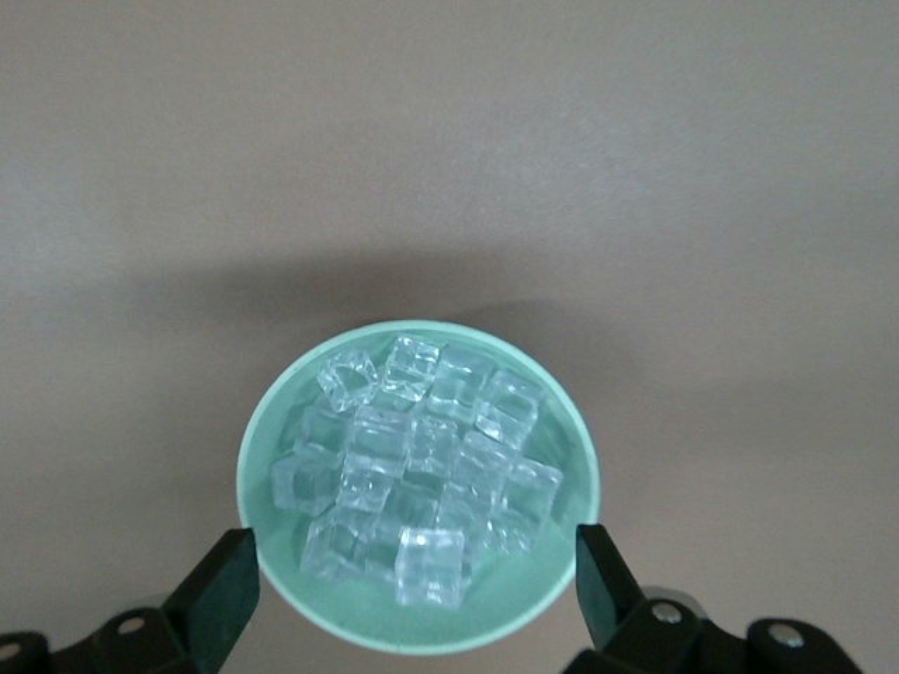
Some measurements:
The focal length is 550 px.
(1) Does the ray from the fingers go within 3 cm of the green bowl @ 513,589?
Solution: no
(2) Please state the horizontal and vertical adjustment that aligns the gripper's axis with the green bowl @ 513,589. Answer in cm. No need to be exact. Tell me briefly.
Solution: It's 4 cm right and 5 cm down.
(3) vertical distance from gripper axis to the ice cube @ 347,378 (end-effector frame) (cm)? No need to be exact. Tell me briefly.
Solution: Around 4 cm up, I think.
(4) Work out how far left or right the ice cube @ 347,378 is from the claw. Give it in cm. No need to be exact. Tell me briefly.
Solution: My estimate is 3 cm left.
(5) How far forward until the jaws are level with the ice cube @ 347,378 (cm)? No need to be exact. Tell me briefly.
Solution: Close to 6 cm.
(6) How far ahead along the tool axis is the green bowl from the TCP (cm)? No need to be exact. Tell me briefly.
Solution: Close to 5 cm.
